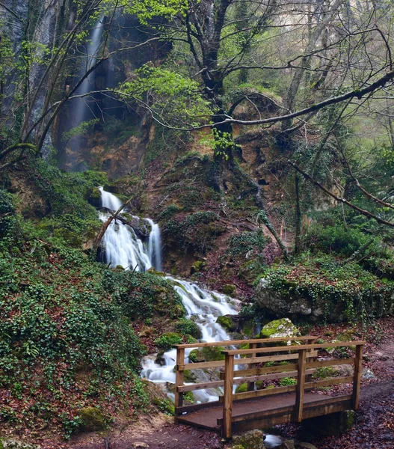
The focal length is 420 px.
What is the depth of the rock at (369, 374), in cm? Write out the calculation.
Edge pixels: (361, 376), (375, 376)
Physical size ≈ 32.0 cm
Apparent size = 375 - 361 = 14 px
Distance from the camera = focal length * physical size / apparent size = 420 * 32.0 / 14 = 960.0 cm
